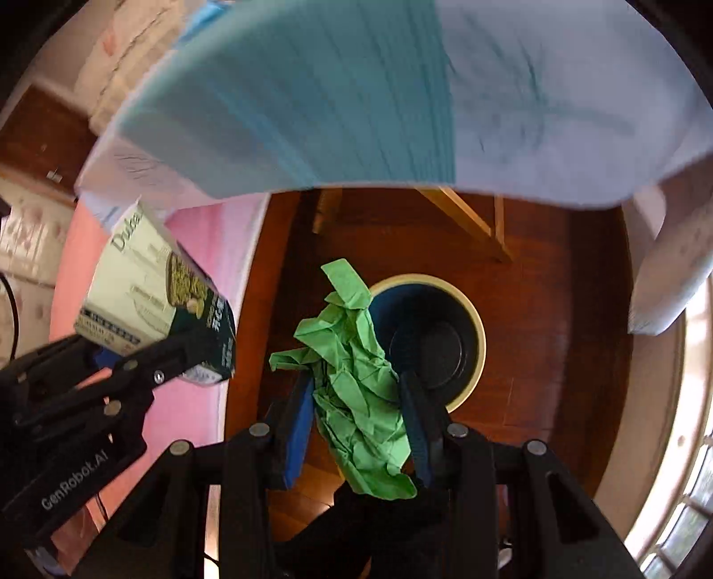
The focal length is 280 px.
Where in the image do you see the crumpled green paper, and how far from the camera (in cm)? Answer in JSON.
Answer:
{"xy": [356, 382], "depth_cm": 11.2}

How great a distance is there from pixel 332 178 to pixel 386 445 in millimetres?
167

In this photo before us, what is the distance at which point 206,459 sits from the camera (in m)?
0.067

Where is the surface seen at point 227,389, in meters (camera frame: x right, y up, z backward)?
(-0.271, -0.174, -0.506)

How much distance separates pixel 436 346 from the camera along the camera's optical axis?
643 mm

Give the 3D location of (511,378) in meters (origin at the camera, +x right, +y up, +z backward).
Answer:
(0.377, -0.177, -0.576)

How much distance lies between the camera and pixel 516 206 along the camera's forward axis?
623 mm

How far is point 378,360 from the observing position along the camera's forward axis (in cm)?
11.6

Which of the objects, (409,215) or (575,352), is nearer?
(575,352)

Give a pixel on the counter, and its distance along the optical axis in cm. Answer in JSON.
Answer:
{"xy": [356, 98], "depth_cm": 9.7}

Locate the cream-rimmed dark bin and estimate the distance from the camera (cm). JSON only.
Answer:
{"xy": [467, 311], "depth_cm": 42.3}

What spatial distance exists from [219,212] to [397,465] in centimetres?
45.4

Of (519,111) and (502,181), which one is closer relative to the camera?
(519,111)

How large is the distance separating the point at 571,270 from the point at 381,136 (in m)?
0.695

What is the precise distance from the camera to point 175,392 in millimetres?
381

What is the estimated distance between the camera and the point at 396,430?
112 mm

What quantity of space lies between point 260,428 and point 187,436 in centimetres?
48.5

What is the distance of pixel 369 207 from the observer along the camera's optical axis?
75.7 centimetres

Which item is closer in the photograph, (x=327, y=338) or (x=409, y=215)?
(x=327, y=338)

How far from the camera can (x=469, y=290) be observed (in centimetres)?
64.1
